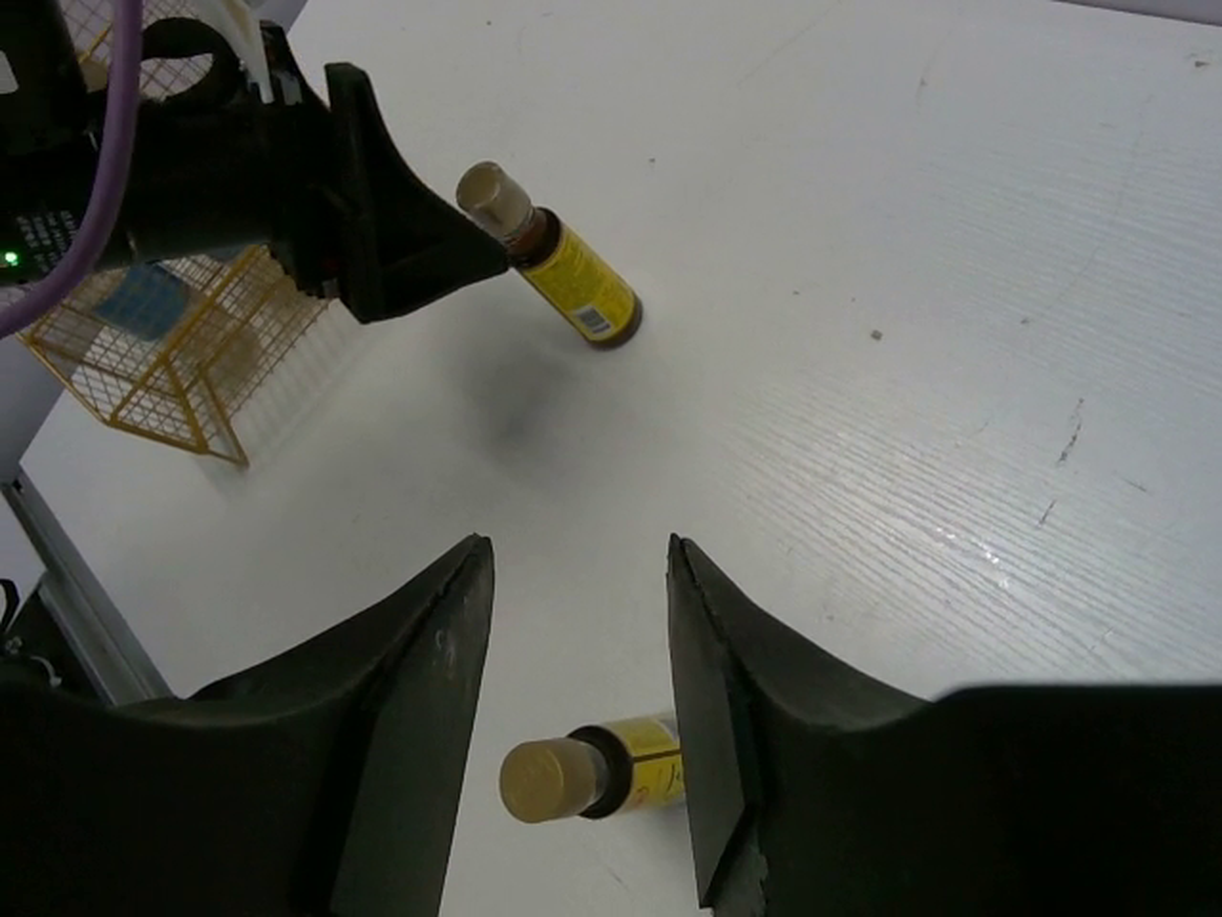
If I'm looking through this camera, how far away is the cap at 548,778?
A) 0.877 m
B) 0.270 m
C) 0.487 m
B) 0.270 m
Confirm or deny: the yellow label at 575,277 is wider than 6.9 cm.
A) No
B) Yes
A) No
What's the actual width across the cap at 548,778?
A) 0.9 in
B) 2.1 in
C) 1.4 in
C) 1.4 in
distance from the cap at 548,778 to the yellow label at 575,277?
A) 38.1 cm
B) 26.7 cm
B) 26.7 cm
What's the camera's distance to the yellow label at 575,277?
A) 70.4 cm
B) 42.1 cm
B) 42.1 cm
